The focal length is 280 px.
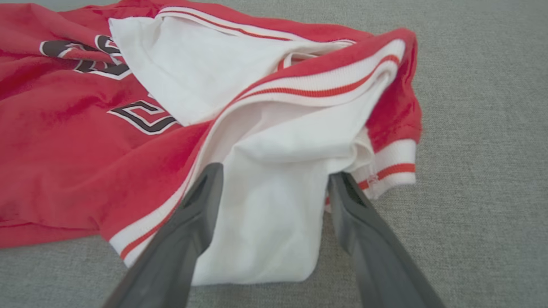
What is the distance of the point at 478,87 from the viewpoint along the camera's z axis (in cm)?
18.5

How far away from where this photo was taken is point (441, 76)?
19.3 centimetres

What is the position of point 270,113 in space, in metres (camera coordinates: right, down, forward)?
(-0.001, -0.018, 0.124)

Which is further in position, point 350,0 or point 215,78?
point 350,0

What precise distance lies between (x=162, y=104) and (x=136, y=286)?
0.122 m

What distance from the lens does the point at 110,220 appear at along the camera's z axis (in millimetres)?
133

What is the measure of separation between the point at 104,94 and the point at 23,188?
0.245 ft

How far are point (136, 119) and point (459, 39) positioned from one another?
0.821ft

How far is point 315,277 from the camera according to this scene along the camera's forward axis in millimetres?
128

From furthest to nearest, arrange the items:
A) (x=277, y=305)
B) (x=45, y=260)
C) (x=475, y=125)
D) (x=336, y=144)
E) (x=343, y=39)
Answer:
(x=343, y=39) → (x=475, y=125) → (x=45, y=260) → (x=277, y=305) → (x=336, y=144)

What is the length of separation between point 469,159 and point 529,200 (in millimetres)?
35

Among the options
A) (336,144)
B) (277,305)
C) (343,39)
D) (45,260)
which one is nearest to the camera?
(336,144)

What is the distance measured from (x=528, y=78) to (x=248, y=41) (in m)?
0.204

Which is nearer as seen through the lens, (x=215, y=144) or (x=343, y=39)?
(x=215, y=144)

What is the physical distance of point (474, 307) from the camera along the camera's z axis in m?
0.115

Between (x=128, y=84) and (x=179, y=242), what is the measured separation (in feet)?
0.491

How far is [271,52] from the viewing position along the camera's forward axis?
0.569 ft

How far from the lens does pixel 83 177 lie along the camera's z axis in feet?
0.478

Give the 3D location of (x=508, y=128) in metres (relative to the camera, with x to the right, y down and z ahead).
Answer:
(0.146, -0.016, 0.164)

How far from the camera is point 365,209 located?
85 mm

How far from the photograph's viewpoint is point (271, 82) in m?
0.125

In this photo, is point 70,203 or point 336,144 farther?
point 70,203

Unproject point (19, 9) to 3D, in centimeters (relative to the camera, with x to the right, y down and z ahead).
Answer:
(-23.1, -13.1, 25.3)
